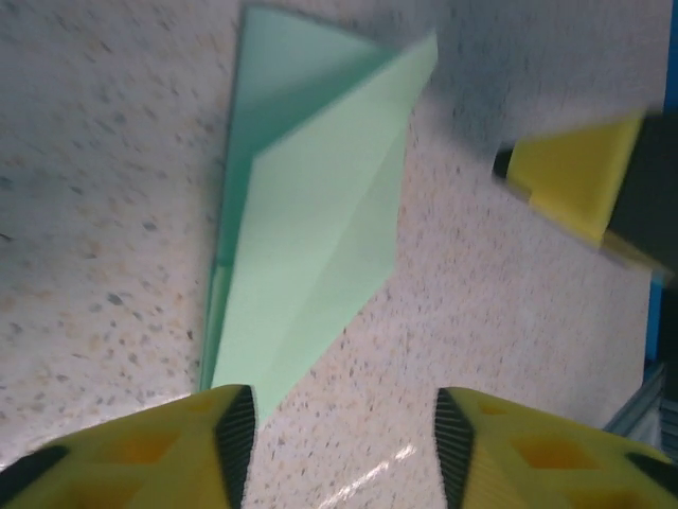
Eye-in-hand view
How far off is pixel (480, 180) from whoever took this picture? 25.6 centimetres from the camera.
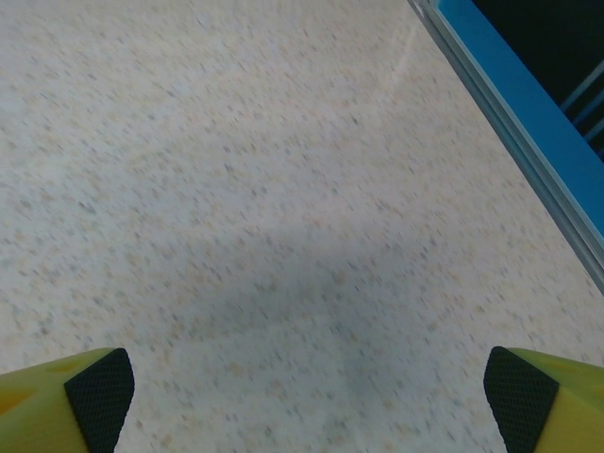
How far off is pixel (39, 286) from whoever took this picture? 18.6 centimetres from the camera.
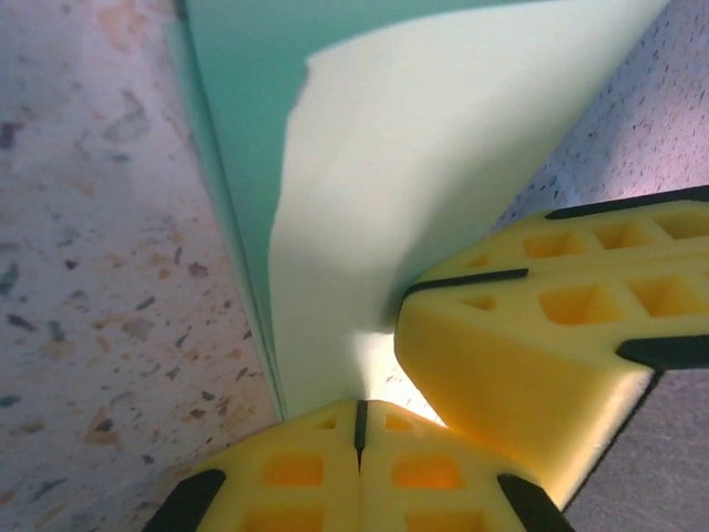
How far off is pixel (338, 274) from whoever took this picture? 7.2 centimetres from the camera.
